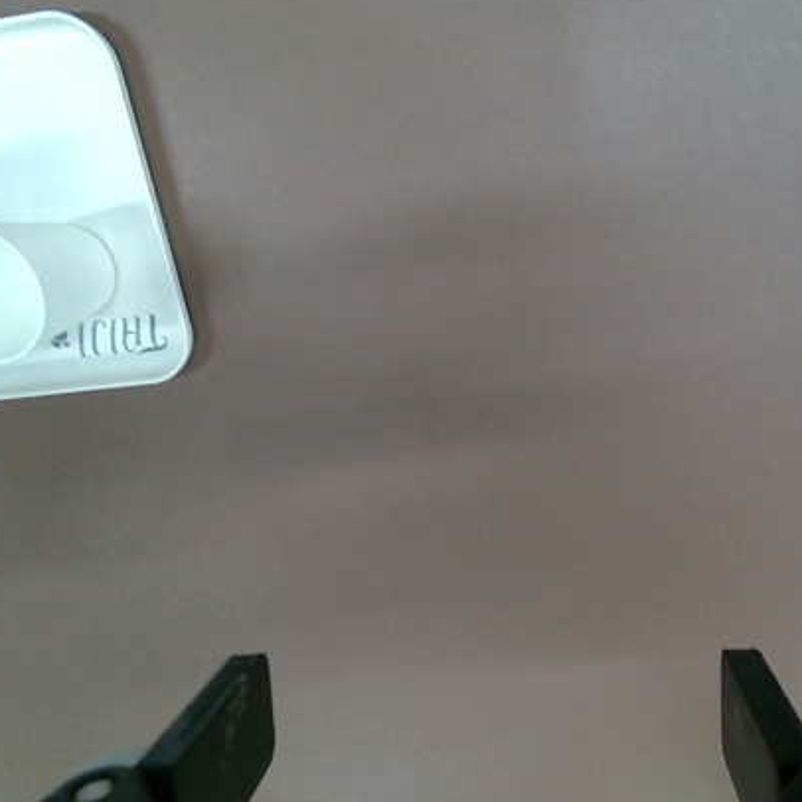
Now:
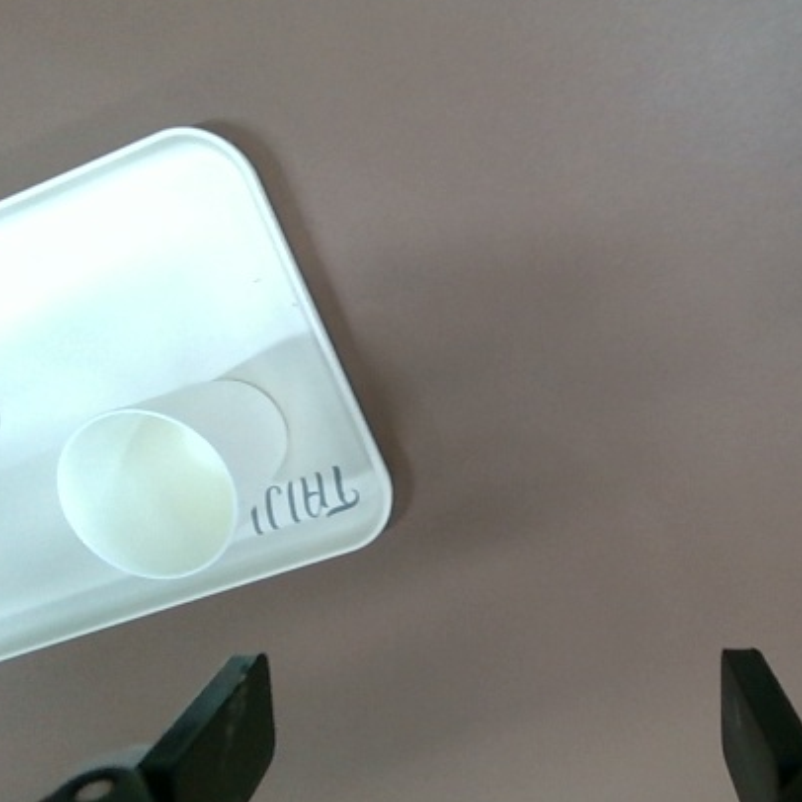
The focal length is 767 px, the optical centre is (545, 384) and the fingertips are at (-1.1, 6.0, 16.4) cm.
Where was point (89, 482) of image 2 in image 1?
out of view
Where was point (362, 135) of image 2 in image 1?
[211, 52]
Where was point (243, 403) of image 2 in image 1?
[81, 247]
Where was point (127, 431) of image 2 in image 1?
out of view
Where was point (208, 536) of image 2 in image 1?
[24, 339]
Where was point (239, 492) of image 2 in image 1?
[51, 308]
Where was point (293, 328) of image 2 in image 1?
[135, 196]
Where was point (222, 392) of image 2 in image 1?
[64, 233]
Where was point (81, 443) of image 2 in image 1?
out of view
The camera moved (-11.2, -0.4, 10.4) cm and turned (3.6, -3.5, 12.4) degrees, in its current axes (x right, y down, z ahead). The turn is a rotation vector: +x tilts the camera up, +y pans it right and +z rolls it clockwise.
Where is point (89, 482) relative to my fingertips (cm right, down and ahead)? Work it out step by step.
In image 1: out of view, so can't triangulate
Depth by eye ~ 33.0 cm
Right of the camera ~ -19.8 cm
Down from the camera ~ 4.3 cm
Offset = (right, down, depth) - fingertips = (-19.8, 4.3, 33.0) - (-1.1, 6.0, 16.4) = (-18.7, -1.7, 16.6) cm
Would the fingertips close on that exact spot? no
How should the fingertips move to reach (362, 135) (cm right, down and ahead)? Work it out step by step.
In image 1: (211, 52)
Lens distortion: small
With the camera's turn undone = (211, 52) rotated by (-3.6, 3.5, -12.4) degrees = (217, 185)
Disparity in x = 217 - 362 = -145 px
Pixels from centre = 217 - 545 = -328 px
Depth = (focal length * move right - pixels from centre * move ahead) / disparity = (767 * (-11.2) - (-328) * 10.4) / (-145) = (-8590.4 - (-3411.2)) / (-145) = -5179.2 / (-145) = 35.7 cm
Right of the camera = (x - centre x) * depth / focal length = (362 - 545) * 35.7 / 767 = -8.5 cm
Down from the camera = (y - centre y) * depth / focal length = (135 - 384) * 35.7 / 767 = -11.6 cm
Offset = (right, down, depth) - fingertips = (-8.5, -11.6, 35.7) - (-1.1, 6.0, 16.4) = (-7.4, -17.6, 19.3) cm
Would the fingertips close on that exact spot? no
